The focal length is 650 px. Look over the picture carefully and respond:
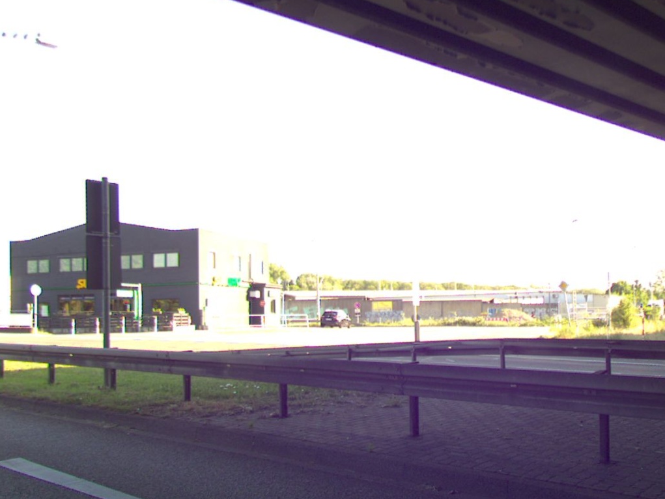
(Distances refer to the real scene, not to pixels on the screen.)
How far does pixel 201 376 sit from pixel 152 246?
145 ft

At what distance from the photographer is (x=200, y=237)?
163ft

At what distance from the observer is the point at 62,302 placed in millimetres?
54068

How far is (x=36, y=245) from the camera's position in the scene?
55432 mm

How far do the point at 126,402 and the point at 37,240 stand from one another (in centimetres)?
5059

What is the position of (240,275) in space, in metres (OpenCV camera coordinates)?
(-7.40, 2.19, 54.61)

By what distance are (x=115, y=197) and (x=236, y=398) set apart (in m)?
4.42

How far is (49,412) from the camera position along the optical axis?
9779 millimetres

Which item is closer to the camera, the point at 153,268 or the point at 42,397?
the point at 42,397

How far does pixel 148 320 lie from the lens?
48.4 meters

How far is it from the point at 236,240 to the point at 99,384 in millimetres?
41923

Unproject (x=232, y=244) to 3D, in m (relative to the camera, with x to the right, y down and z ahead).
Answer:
(-7.89, -0.30, 53.50)

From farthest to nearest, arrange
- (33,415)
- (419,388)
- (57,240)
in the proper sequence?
(57,240)
(33,415)
(419,388)

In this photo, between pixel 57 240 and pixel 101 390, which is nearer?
pixel 101 390

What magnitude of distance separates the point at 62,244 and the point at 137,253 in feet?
23.6

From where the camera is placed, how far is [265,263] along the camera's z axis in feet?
191

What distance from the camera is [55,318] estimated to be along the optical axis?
50017 mm

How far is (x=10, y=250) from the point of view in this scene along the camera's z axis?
56298mm

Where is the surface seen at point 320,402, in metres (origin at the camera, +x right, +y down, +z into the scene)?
(-0.15, 2.08, 9.00)

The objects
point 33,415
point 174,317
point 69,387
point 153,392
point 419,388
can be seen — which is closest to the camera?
point 419,388

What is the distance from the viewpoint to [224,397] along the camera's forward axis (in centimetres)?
960

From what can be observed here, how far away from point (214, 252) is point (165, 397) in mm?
42301
